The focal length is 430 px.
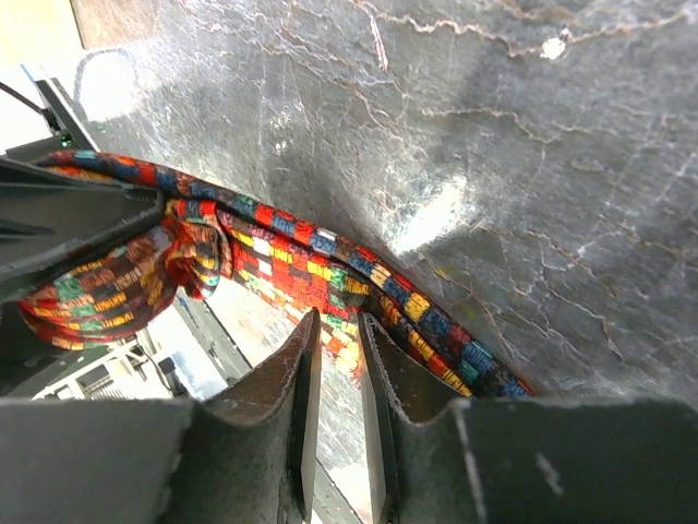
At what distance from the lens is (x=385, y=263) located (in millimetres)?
130

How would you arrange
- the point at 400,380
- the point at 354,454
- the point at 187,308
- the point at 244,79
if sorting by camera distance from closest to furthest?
the point at 400,380 → the point at 244,79 → the point at 354,454 → the point at 187,308

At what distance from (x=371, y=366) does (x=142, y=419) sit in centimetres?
7.7

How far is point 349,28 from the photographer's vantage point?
98 millimetres

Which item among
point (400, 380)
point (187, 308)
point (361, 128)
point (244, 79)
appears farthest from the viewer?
point (187, 308)

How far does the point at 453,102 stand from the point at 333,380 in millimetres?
159

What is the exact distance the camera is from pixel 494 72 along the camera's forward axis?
7.7cm

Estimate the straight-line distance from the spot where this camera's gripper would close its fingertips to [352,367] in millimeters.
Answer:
30

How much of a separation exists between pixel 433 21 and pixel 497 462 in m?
0.078

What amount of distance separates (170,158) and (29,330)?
0.426 ft

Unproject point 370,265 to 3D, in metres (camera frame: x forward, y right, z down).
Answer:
(0.130, 0.007, 0.001)

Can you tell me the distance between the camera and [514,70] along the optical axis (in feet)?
0.242

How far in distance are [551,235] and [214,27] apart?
0.128 metres

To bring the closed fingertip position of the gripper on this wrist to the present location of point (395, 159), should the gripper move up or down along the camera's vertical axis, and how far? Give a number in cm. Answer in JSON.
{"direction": "up", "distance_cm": 4.6}

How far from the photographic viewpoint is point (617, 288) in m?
0.078

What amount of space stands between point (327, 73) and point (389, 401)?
0.082m

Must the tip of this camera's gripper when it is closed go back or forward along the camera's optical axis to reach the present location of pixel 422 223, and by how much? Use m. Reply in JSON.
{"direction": "back", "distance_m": 0.039}

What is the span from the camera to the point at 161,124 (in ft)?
0.764

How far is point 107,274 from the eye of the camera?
0.135 meters

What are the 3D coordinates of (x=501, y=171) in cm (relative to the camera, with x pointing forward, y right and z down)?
(8.5, 3.1, -1.8)

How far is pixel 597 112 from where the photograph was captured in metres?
0.067

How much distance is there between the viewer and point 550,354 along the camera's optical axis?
98 millimetres

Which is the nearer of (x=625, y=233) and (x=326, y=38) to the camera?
(x=625, y=233)

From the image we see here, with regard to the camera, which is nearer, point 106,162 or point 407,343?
point 407,343

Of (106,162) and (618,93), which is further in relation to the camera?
(106,162)

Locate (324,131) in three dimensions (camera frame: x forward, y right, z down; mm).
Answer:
(123, -7, -38)

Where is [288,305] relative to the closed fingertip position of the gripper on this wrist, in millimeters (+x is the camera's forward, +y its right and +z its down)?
(18, -21, -4)
